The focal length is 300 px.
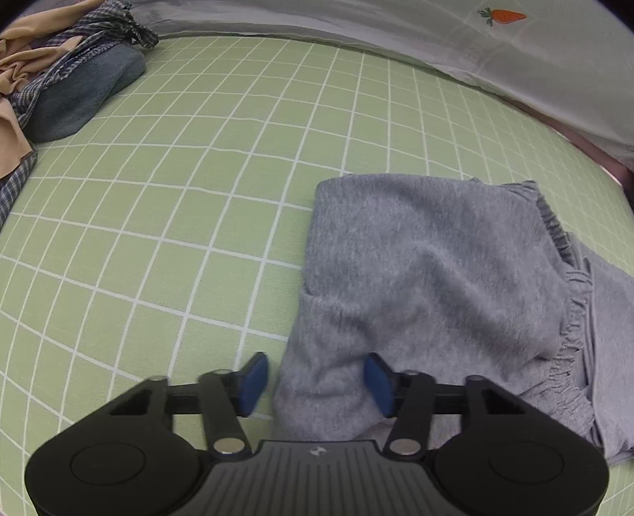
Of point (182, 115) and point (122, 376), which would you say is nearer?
point (122, 376)

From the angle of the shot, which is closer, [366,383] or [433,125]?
[366,383]

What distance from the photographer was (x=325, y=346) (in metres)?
0.140

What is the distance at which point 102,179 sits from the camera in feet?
0.687

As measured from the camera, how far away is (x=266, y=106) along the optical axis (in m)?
0.271

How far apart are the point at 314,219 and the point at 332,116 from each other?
148mm

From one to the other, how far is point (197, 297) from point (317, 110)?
21.5 cm

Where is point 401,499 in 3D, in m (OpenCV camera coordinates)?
(0.016, 0.044, 0.040)

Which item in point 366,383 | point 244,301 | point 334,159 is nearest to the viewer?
point 366,383

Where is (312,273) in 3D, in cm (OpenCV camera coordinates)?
(-0.2, 0.9, 16.2)

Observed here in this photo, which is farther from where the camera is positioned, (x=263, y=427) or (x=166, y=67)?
(x=166, y=67)

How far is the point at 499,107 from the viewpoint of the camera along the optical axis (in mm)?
370

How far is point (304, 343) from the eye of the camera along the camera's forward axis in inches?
5.69

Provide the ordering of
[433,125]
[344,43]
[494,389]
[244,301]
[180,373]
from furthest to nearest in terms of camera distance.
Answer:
[344,43] → [433,125] → [244,301] → [180,373] → [494,389]

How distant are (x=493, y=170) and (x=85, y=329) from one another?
399mm

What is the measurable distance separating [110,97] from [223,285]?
32.5 cm

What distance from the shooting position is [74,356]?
0.464 ft

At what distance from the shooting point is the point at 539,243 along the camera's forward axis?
0.164m

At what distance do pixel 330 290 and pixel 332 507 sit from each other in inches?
4.69

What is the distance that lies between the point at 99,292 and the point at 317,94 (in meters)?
0.279

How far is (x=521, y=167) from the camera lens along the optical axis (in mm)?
295

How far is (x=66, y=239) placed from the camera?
7.04 inches

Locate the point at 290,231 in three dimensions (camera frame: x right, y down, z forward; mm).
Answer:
(-18, -18, 204)
